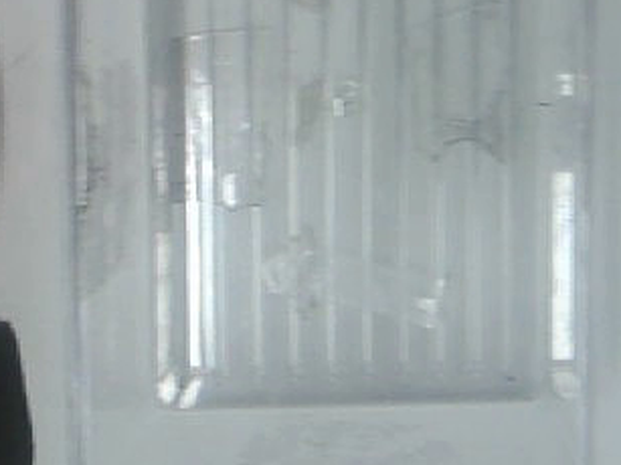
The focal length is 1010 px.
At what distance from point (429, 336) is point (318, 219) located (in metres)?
0.048

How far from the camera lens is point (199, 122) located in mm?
300

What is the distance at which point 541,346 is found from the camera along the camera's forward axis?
0.992 feet

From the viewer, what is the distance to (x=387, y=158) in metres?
0.296

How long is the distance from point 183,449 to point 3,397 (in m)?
0.207

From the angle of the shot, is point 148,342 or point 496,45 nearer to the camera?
point 496,45

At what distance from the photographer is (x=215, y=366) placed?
31.6 cm

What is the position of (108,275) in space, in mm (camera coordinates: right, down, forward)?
(-60, 12, 313)

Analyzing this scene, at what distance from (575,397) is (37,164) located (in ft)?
0.571

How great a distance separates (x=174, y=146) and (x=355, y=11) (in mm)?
66

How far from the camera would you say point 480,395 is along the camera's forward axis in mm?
308

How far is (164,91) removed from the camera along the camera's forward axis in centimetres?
29.7

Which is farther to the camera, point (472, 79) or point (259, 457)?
point (259, 457)

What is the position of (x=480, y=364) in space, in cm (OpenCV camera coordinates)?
(5.1, 3.9, 30.6)

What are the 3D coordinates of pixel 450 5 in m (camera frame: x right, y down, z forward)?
(0.040, -0.065, 0.285)

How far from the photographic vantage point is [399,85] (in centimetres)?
29.1

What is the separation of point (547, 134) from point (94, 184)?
135 millimetres

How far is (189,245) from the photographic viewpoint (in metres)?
0.308

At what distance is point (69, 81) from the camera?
0.988 feet
